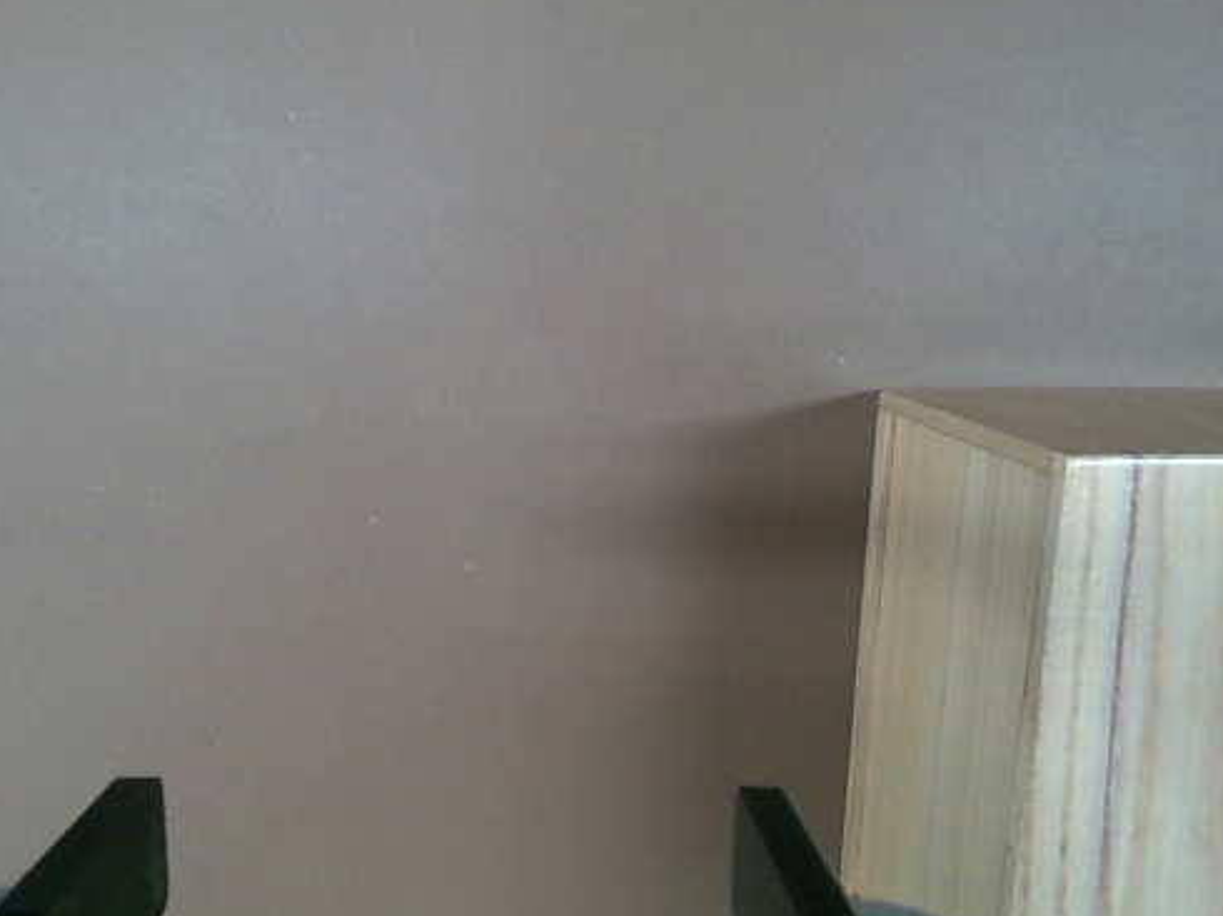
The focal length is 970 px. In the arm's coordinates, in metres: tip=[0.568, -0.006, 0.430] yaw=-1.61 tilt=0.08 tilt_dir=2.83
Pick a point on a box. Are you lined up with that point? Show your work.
Box: pixel (1101, 692)
Where the gripper would land: (511, 458)
Error right in the image ≈ 0.252 m
Error up in the image ≈ -0.072 m
Image right, in the arm's axes = (cos(yaw), sin(yaw)) = (cos(-1.61), sin(-1.61)) = (-0.039, -0.999)
Image up, in the arm's axes = (-sin(yaw), cos(yaw)) = (0.999, -0.039)
Move = error right · image right + error up · image up = 0.252 · (-0.039, -0.999) + (-0.072) · (0.999, -0.039) = (-0.082, -0.249) m
New position = tip + move = (0.568, -0.006) + (-0.082, -0.249) = (0.486, -0.255) m
Length of the move = √((-0.082)² + (-0.249)²) = 0.262 m
Lined up (within 0.02 m)? 0.262 ≥ 0.02, so no
